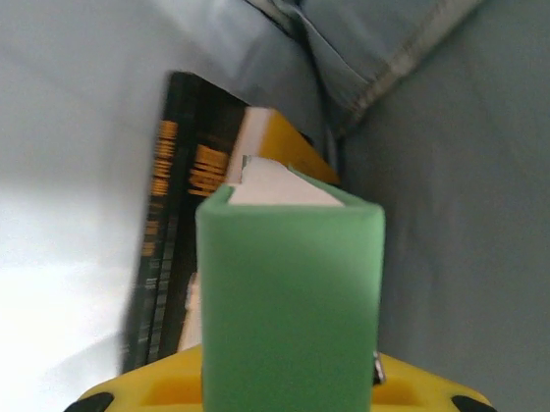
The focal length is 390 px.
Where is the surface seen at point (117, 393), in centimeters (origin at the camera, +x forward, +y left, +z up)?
(6.3, 2.6, -3.1)

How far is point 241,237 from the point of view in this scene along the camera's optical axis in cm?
4.6

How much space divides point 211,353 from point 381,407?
0.029 metres

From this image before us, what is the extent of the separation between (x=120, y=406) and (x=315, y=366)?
3.2 centimetres

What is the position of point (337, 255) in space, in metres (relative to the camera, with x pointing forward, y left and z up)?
(0.047, -0.008, -0.006)

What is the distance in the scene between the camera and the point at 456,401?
0.199 ft

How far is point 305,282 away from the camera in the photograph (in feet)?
0.157

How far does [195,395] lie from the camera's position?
72mm

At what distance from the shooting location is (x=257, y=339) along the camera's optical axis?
0.050 m

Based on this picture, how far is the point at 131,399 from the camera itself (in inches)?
2.41

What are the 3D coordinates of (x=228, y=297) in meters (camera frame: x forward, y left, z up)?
(0.048, 0.006, -0.011)

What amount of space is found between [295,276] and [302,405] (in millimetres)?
20

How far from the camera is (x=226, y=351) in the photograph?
5.0 cm

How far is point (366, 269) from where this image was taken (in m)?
0.048

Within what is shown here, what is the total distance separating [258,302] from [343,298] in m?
0.011

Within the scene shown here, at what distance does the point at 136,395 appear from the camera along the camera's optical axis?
0.063 meters

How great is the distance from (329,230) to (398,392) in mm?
42
